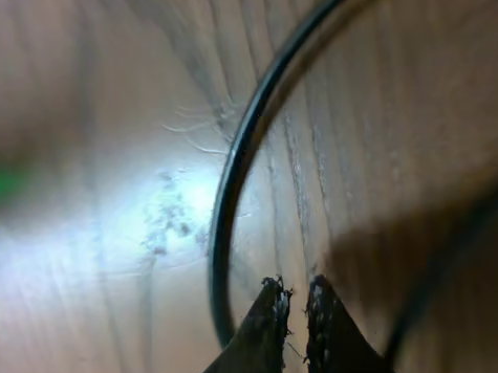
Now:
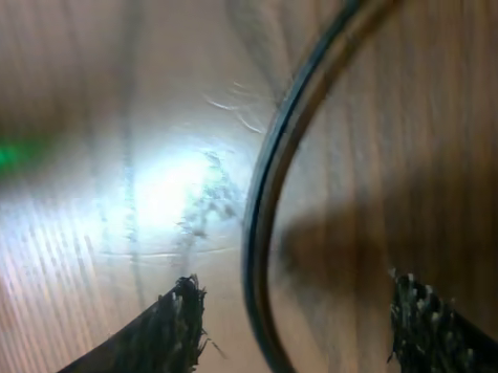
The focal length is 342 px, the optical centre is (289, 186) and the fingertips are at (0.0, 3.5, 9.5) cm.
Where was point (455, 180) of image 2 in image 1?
[388, 188]
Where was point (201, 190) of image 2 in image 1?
[158, 209]
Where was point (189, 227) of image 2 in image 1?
[151, 246]
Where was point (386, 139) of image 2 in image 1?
[322, 153]
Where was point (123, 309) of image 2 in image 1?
[93, 328]
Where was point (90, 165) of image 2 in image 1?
[57, 192]
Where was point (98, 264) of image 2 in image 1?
[69, 285]
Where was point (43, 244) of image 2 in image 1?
[17, 270]
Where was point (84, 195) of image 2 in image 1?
[53, 221]
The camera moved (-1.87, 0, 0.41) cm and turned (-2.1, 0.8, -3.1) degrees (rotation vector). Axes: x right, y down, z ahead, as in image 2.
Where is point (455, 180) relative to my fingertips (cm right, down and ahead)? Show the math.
In image 1: (388, 188)
Lens distortion: small
With the camera's turn undone = (388, 188) rotated by (2.1, -0.8, 3.1) degrees = (383, 181)
Shift in x = 383 − 455 = -72 px
Pixels from centre = 383 − 289 = 94 px
Depth = (focal length × move right − pixels from centre × move ahead) ÷ shift = (342 × (-1.87) − 94 × 0.41) ÷ (-72) = (-639.54 − 38.54) ÷ (-72) = -678.08 ÷ (-72) = 9.4 cm
Right of the camera = (x − centre x) × depth ÷ focal length = (455 − 289) × 9.4 ÷ 342 = 4.6 cm
Down from the camera = (y − centre y) × depth ÷ focal length = (180 − 186) × 9.4 ÷ 342 = -0.2 cm
Offset = (right, down, depth) − fingertips = (4.6, -0.2, 9.4) − (0.0, 3.5, 9.5) = (4.6, -3.7, -0.1) cm
Would the fingertips close on that exact spot? no
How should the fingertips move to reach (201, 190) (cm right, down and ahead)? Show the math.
In image 1: (158, 209)
Lens distortion: small
With the camera's turn undone = (158, 209) rotated by (2.1, -0.8, 3.1) degrees = (152, 189)
Shift in x = 152 − 201 = -49 px
Pixels from centre = 152 − 289 = -137 px
Depth = (focal length × move right − pixels from centre × move ahead) ÷ shift = (342 × (-1.87) − (-137) × 0.41) ÷ (-49) = (-639.54 − (-56.17)) ÷ (-49) = -583.37 ÷ (-49) = 11.9 cm
Right of the camera = (x − centre x) × depth ÷ focal length = (201 − 289) × 11.9 ÷ 342 = -3.1 cm
Down from the camera = (y − centre y) × depth ÷ focal length = (190 − 186) × 11.9 ÷ 342 = 0.1 cm
Offset = (right, down, depth) − fingertips = (-3.1, 0.1, 11.9) − (0.0, 3.5, 9.5) = (-3.1, -3.4, 2.4) cm
Would the fingertips close on that exact spot? no
